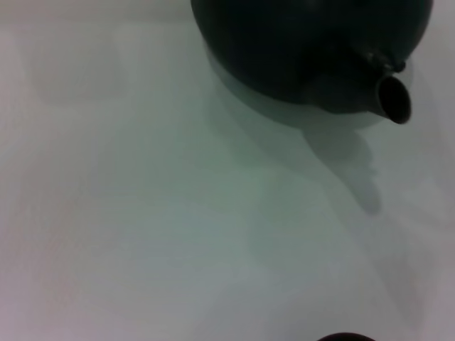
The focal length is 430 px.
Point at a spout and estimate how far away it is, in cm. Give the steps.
Location: (392, 99)
Endpoints: (355, 111), (364, 60)
Size in the image = sqrt((364 - 355)^2 + (111 - 60)^2) = 52 px
Real size: about 2.2 cm
Depth = focal length * real size / size in the image = 430 * 2.2 / 52 = 18.2 cm
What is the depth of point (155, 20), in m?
0.279
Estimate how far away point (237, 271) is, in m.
0.220
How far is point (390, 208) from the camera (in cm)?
25.1
